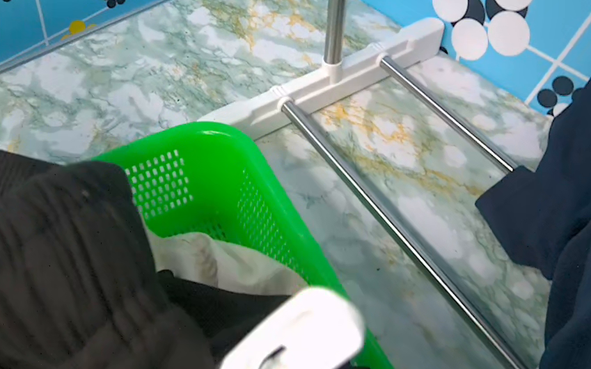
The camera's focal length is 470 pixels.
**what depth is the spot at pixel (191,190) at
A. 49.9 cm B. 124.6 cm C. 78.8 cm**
A

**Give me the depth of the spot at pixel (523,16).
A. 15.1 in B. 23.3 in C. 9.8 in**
B

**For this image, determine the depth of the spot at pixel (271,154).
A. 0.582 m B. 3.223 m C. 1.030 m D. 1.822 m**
A

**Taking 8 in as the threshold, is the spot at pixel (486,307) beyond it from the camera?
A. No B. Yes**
B

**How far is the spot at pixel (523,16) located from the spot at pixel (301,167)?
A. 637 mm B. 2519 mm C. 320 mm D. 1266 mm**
C

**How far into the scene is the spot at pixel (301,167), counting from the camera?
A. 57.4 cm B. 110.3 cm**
A

